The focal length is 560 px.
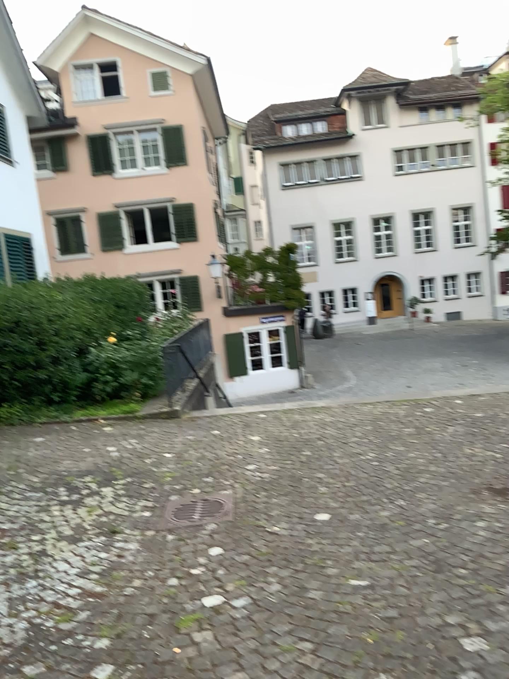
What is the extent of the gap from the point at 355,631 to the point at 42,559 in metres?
2.23

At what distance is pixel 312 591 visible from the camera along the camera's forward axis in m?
3.06

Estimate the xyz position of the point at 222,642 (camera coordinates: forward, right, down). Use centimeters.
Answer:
(269, -16, 145)

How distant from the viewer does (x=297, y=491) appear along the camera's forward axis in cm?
468

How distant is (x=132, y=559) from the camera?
3705 millimetres

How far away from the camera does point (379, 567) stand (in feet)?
10.7

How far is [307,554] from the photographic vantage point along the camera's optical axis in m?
3.53

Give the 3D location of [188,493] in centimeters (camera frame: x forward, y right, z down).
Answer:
(493, -59, 136)

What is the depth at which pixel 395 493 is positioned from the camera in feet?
14.5

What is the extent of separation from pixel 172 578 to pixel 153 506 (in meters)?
1.33

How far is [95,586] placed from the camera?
337 cm

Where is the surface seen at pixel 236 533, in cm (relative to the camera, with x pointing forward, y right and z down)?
(398, -14, 138)

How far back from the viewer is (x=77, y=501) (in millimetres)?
4938

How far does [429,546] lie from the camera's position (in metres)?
3.47
